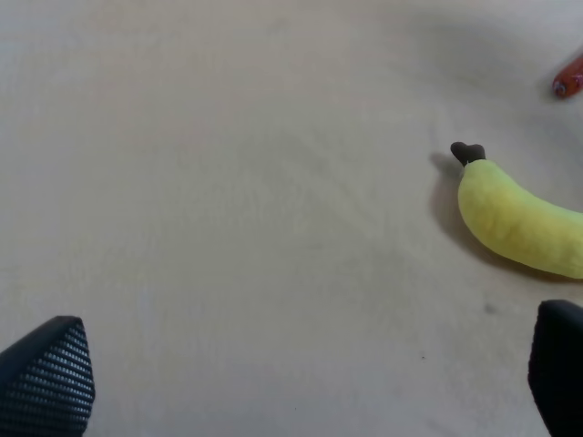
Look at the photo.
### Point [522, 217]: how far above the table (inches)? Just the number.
1.7

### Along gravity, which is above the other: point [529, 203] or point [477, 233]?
point [529, 203]

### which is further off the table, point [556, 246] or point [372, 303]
point [556, 246]

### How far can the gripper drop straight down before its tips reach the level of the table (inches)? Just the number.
9.6

